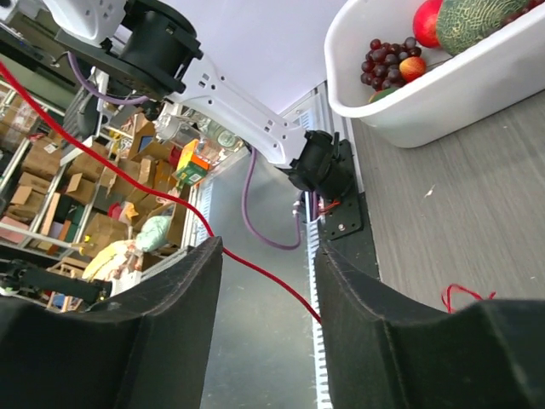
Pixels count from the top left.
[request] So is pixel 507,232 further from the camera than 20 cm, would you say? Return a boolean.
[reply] True
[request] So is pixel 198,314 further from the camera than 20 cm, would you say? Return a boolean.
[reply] False
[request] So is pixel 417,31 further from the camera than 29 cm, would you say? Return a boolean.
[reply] True
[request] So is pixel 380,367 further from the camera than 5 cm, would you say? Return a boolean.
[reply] True
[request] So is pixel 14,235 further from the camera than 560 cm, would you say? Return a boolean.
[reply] False
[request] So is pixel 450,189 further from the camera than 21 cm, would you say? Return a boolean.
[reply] True
